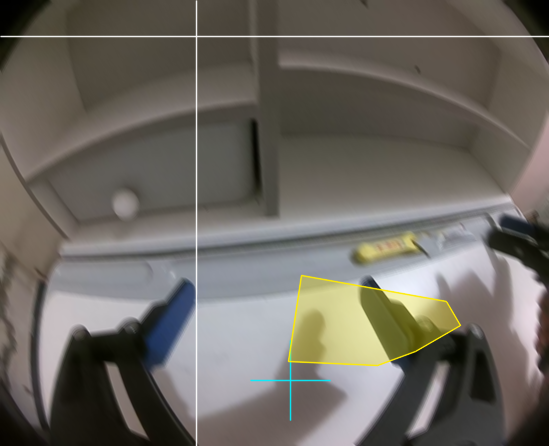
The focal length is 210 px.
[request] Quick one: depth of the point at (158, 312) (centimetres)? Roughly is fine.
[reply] 7 centimetres.
